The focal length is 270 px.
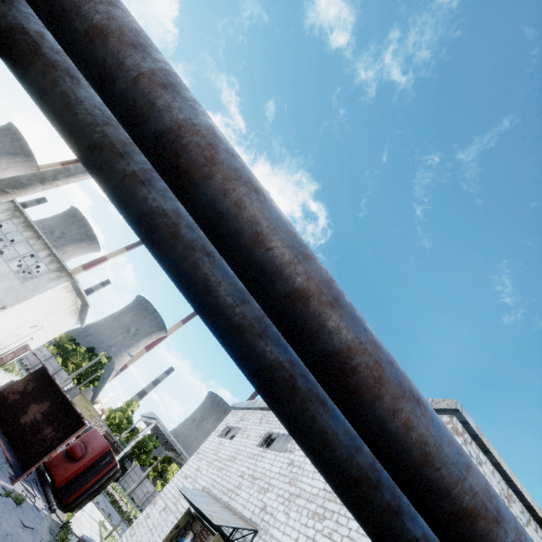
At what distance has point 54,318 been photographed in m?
28.5

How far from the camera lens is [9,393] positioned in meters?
16.1

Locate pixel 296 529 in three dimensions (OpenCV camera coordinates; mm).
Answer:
(889, 8905, 9328)

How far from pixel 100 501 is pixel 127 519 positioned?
8.36m

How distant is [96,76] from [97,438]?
69.1ft

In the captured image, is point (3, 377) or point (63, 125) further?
point (3, 377)

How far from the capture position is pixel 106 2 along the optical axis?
6.08ft

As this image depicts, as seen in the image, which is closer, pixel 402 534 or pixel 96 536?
pixel 402 534

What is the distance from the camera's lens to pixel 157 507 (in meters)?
17.2

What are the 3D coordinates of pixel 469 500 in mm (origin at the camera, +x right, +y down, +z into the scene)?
(1348, 1554, 1839)

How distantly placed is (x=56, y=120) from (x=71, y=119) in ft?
0.64

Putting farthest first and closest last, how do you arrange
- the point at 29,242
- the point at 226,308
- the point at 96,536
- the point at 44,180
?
the point at 29,242 → the point at 96,536 → the point at 44,180 → the point at 226,308

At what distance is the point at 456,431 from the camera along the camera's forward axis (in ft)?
29.1

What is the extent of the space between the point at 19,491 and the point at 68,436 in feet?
10.9

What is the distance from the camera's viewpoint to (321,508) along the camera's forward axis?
9414 mm

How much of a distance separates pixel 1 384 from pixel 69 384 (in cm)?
2962

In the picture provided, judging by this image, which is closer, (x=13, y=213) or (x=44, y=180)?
(x=44, y=180)

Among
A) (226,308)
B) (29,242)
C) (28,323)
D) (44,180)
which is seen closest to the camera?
(226,308)

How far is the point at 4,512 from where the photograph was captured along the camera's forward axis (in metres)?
9.75

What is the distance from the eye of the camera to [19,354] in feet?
52.8

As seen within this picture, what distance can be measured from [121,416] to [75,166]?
235 ft

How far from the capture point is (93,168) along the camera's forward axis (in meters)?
2.65

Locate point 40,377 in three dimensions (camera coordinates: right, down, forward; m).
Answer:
(-14.44, 6.65, 16.95)
